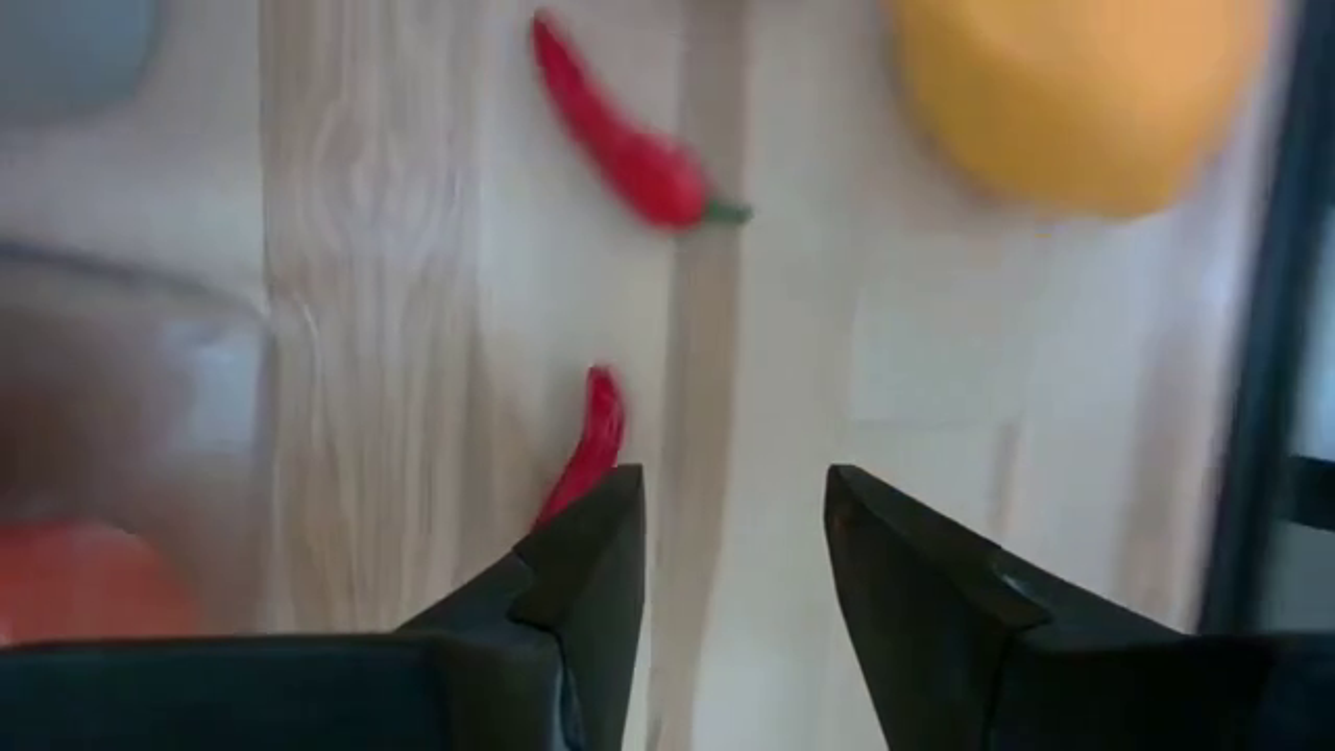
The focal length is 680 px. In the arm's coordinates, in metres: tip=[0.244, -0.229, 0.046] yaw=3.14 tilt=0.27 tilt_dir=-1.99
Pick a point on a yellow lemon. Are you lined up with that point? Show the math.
Yellow lemon: at (1075, 94)
Spot straight below the gripper: (693, 441)
Error right in the picture ≈ 0.057 m
Error up in the picture ≈ 0.066 m
Picture right, in the arm's axes = (cos(yaw), sin(yaw)) = (cos(3.14), sin(3.14)) = (-1.000, 0.002)
Picture up, in the arm's axes = (-sin(yaw), cos(yaw)) = (-0.002, -1.000)
Move = error right × picture right + error up × picture up = 0.057 × (-1.000, 0.002) + 0.066 × (-0.002, -1.000) = (-0.057, -0.066) m
Target = tip + move = (0.244, -0.229) + (-0.057, -0.066) = (0.187, -0.295) m
Length of the move = √((-0.057)² + (-0.066)²) = 0.087 m
Lined up (within 0.02 m)? 0.087 ≥ 0.02, so no
